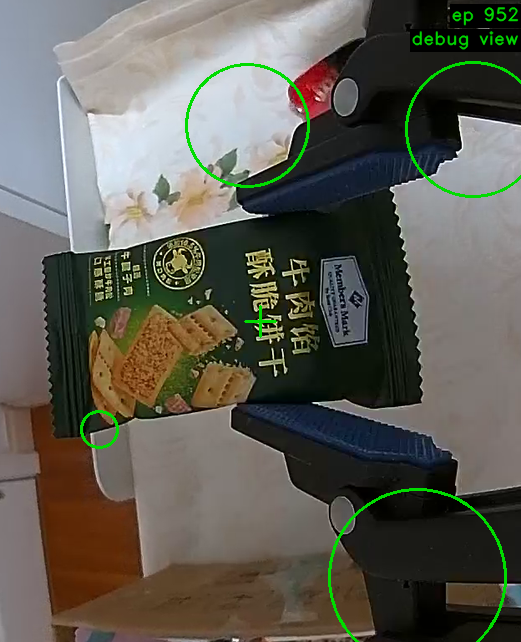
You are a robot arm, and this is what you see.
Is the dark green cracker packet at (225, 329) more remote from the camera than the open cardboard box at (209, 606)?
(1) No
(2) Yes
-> 1
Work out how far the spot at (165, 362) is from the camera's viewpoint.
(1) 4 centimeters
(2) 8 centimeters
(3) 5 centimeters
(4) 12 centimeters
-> 4
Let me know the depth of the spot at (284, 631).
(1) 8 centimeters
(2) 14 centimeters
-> 2
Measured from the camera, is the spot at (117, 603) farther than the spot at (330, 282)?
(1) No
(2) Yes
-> 2
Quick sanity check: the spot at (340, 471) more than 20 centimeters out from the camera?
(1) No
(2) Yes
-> 1
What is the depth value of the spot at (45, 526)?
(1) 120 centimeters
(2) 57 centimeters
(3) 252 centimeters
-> 1
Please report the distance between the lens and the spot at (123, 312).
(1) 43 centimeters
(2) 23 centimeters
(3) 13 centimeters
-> 3
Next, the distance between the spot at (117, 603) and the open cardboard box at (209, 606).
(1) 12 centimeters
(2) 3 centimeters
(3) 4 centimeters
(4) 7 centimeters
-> 3
